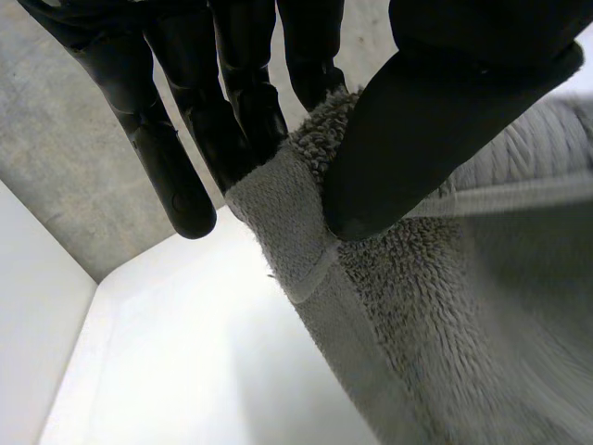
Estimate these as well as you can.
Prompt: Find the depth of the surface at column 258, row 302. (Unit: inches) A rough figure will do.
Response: 16 in

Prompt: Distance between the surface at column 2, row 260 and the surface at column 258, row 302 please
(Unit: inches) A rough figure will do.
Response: 14 in

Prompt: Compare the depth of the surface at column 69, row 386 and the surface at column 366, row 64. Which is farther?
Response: The surface at column 366, row 64

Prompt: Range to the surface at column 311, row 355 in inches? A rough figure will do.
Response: 12 in

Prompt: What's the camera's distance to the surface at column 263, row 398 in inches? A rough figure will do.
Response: 12 in

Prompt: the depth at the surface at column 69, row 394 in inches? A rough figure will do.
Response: 17 in

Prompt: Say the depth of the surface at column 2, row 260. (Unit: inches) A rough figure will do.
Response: 19 in

